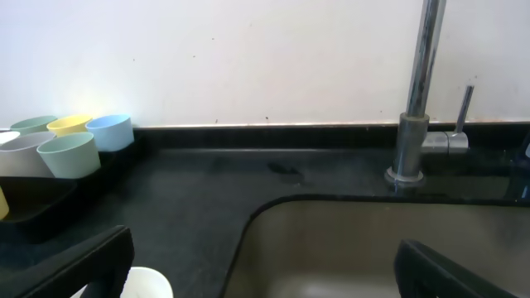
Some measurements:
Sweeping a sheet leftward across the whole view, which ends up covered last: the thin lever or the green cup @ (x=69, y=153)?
the green cup
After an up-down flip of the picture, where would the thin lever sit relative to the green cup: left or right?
right
